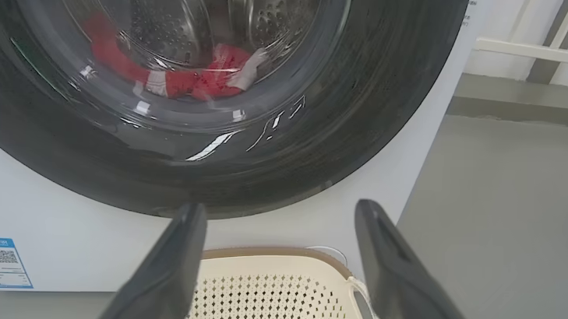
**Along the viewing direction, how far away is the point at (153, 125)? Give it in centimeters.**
The camera is 41.6 cm from the point at (153, 125).

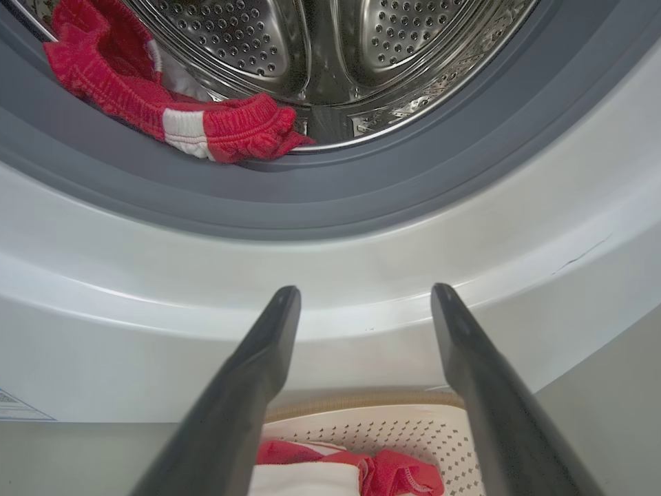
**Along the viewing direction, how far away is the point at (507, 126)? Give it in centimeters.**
The camera is 14.3 cm from the point at (507, 126).

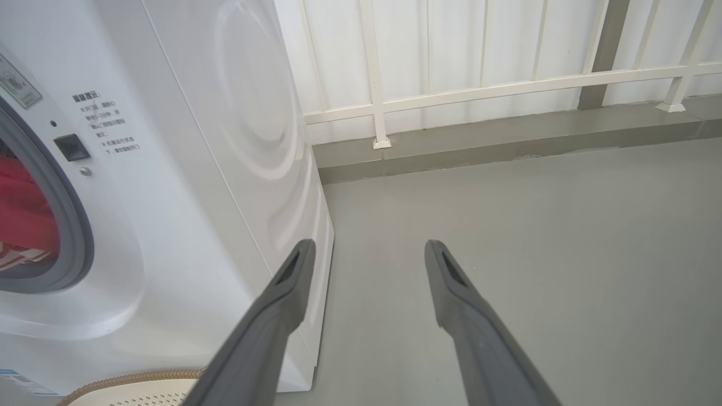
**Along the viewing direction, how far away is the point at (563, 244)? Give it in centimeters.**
The camera is 61.9 cm from the point at (563, 244).

